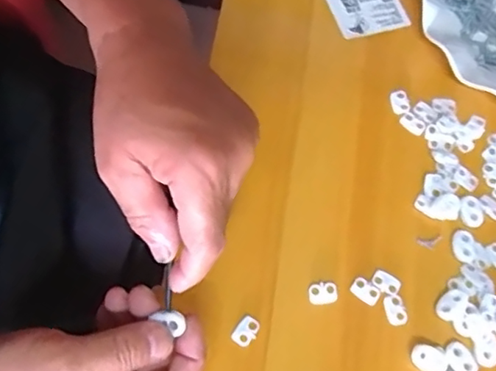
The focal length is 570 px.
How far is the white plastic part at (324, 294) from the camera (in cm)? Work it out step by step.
Edges: (307, 294), (338, 294)
Real size ~ 2.0 cm
Size in pixels = 338 - 307 = 31 px
Depth = focal length * real size / size in pixels = 570 * 2.0 / 31 = 36.8 cm
